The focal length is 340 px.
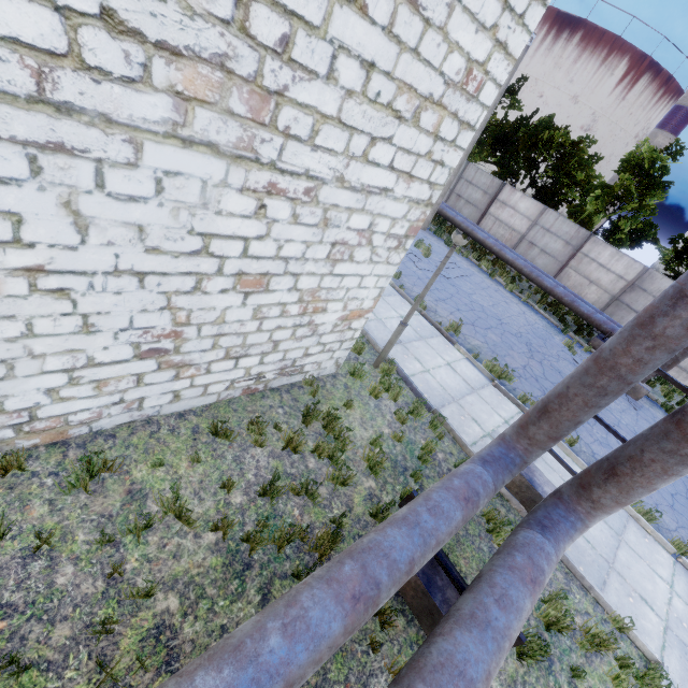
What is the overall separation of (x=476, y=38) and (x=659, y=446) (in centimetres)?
496

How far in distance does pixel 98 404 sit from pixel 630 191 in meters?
24.4

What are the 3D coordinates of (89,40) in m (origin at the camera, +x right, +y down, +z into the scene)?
(-1.54, -1.84, 2.08)

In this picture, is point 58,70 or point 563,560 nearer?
point 58,70

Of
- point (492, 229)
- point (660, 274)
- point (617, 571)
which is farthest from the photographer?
point (492, 229)

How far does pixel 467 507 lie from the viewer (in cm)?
430

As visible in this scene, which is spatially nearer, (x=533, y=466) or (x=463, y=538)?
(x=463, y=538)

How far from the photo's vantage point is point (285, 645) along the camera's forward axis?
2.57 meters

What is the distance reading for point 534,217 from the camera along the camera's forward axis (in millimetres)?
19594

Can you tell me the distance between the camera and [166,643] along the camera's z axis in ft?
10.7

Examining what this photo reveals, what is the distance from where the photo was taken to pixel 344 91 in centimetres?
318

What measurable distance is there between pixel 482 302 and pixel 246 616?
1344 cm

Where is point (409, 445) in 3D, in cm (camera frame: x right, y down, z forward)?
(122, 191, 647)

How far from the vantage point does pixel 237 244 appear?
3.66 m

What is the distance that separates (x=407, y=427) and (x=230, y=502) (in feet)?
12.0

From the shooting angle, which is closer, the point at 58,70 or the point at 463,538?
the point at 58,70

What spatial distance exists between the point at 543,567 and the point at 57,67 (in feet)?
20.6

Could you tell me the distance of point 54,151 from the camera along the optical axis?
2332 millimetres

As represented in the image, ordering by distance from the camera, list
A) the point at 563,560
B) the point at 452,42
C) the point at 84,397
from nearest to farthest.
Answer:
the point at 452,42
the point at 84,397
the point at 563,560

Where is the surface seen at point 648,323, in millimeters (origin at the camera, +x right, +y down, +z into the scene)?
(3490, -240, 3939)

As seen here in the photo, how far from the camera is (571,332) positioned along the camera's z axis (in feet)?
52.0

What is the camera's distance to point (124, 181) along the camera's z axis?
268cm

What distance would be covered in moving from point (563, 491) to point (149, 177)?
6.15 m
